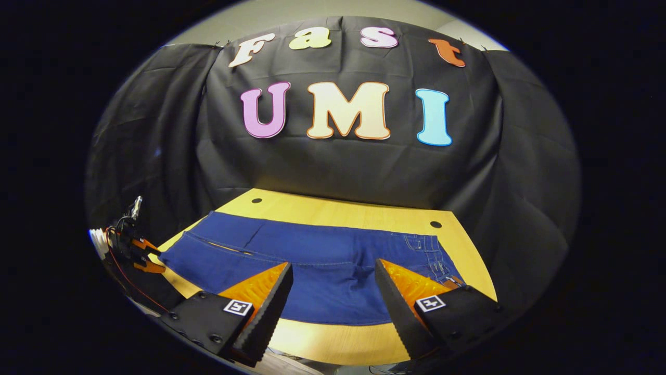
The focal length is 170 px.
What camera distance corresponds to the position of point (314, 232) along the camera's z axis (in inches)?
21.42

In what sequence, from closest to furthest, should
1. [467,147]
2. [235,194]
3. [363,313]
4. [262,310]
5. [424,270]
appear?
[262,310] < [363,313] < [424,270] < [467,147] < [235,194]

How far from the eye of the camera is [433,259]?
15.31 inches

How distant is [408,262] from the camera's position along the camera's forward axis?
402mm

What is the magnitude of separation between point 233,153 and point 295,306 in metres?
0.836

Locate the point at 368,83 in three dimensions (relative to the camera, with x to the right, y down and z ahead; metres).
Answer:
(0.139, -0.492, 0.527)

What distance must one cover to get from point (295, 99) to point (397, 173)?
22.41 inches

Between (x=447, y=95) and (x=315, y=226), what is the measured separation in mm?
835

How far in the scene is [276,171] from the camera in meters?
0.766

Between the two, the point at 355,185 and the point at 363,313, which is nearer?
the point at 363,313

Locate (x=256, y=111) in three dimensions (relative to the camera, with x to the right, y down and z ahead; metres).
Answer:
(-0.362, -0.427, 0.641)

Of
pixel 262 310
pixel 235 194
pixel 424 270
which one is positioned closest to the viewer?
pixel 262 310

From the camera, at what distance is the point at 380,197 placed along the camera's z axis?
2.396 ft

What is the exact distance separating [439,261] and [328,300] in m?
0.335

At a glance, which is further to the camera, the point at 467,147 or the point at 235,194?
the point at 235,194

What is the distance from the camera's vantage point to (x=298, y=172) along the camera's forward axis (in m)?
0.748

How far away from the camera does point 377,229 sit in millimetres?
568

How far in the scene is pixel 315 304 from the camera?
0.288m

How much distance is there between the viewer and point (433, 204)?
27.35 inches

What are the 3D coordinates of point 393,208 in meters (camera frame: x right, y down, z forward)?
(0.270, 0.084, 0.720)

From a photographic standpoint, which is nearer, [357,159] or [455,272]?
[455,272]

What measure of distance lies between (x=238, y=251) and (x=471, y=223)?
1.100 m

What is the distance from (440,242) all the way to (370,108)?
624 mm
